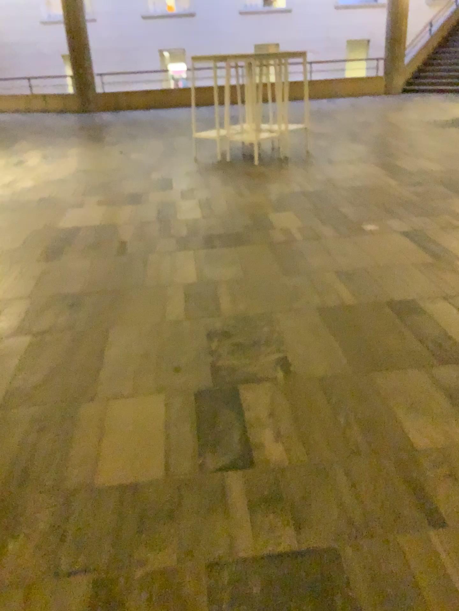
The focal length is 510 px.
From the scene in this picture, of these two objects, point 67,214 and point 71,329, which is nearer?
point 71,329

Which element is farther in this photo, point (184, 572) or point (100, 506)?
point (100, 506)

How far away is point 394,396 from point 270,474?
2.00 ft

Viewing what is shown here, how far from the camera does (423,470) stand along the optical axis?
1.56m

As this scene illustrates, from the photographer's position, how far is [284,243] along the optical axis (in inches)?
137

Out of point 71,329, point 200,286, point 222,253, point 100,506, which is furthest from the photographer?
point 222,253

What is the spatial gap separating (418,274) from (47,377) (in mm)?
2031

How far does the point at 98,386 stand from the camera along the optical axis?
6.74 feet

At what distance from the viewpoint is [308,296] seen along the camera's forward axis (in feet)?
8.90

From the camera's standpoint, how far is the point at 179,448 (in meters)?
1.70

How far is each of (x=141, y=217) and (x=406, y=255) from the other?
2.14 meters

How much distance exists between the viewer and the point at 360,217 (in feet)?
12.9

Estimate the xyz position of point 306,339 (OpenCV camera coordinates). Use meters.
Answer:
(0.35, 0.18, 2.31)

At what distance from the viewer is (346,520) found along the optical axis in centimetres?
140

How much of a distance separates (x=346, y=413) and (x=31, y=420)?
1144 mm

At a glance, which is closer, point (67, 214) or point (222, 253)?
point (222, 253)

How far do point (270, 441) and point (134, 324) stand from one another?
107cm

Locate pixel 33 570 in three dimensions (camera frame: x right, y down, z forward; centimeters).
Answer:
(-50, 70, 131)

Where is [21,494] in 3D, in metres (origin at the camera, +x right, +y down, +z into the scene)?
(-0.63, 0.59, 1.55)

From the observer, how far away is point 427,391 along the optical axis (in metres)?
1.91

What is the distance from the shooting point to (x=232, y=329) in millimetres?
2430

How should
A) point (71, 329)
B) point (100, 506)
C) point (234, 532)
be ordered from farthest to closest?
point (71, 329), point (100, 506), point (234, 532)

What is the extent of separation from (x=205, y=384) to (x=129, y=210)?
108 inches
